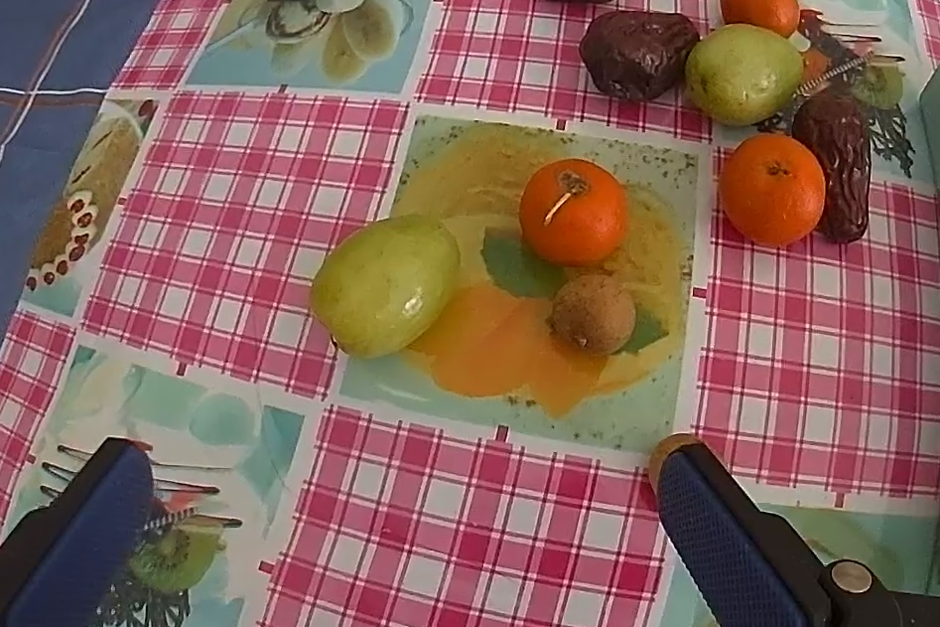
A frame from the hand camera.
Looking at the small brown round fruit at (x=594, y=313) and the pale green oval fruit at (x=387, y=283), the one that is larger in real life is the pale green oval fruit.
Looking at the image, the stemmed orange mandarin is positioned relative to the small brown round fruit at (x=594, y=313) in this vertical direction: up.
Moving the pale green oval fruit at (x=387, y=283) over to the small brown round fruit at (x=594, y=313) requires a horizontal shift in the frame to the right.
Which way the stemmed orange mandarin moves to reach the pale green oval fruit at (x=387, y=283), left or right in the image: left.
